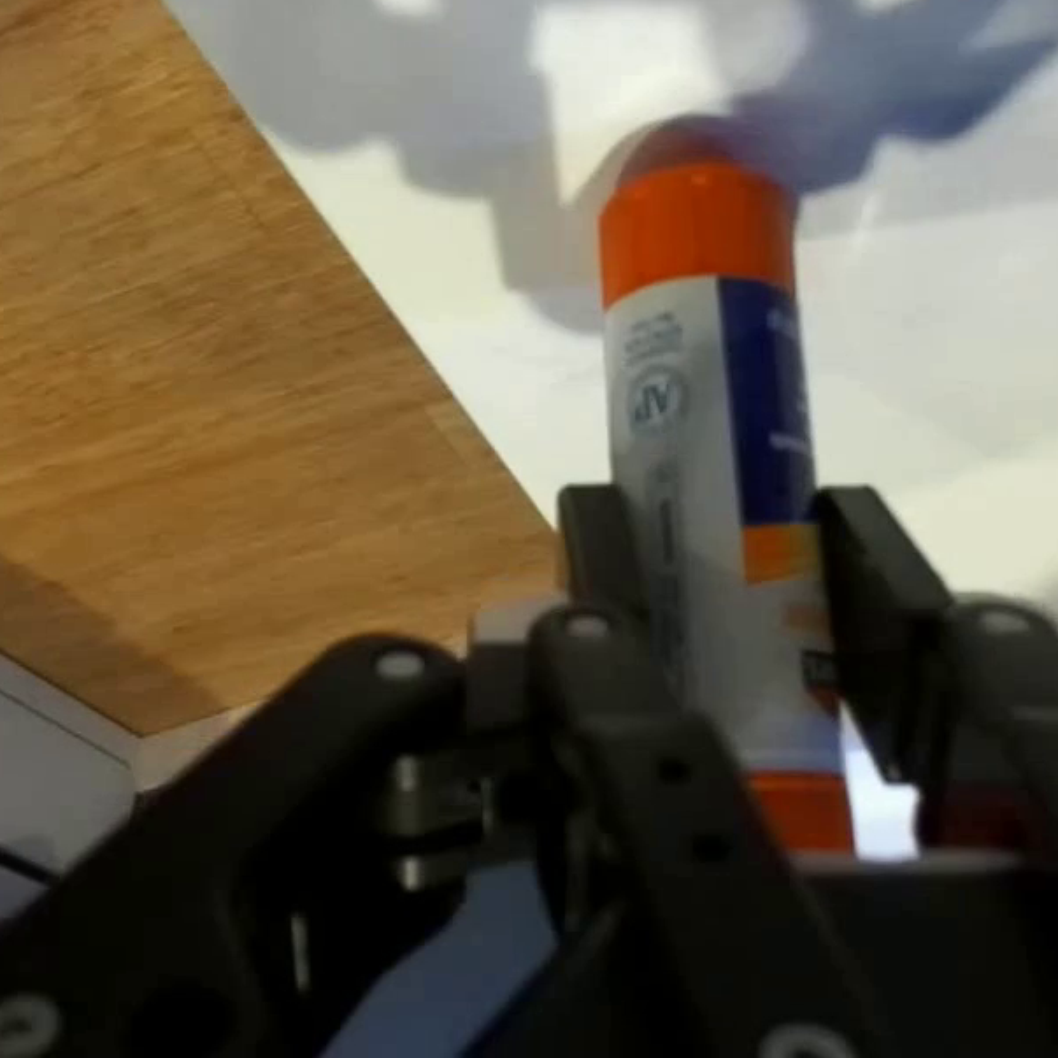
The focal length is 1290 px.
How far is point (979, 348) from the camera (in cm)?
22.0
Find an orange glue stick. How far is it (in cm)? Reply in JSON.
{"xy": [699, 393], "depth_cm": 16.3}
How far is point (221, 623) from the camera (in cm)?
170.5
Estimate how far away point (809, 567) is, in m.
0.156
